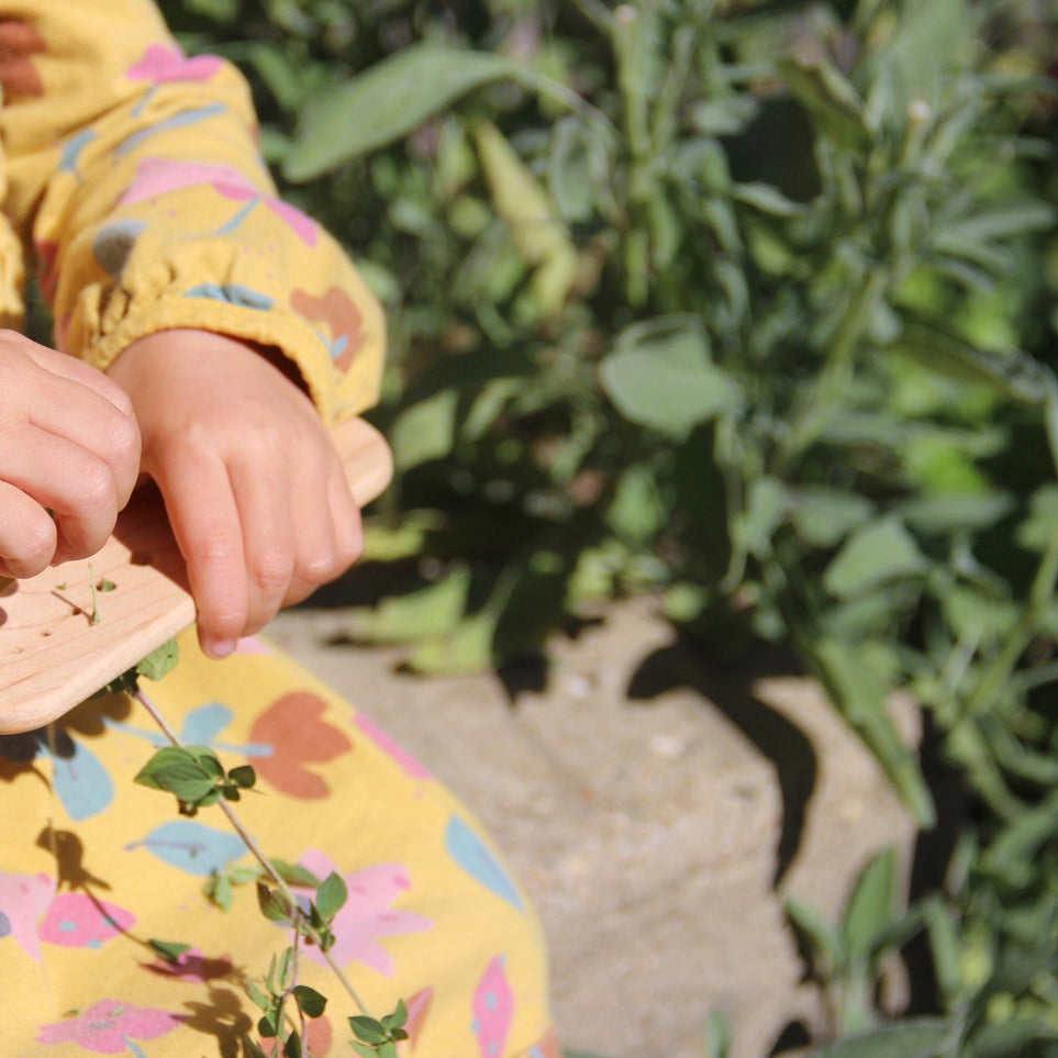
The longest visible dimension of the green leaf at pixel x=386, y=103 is 8.6 cm.
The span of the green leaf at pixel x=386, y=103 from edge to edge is 2.6 cm.
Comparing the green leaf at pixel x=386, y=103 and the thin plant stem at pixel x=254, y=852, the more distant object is the green leaf.
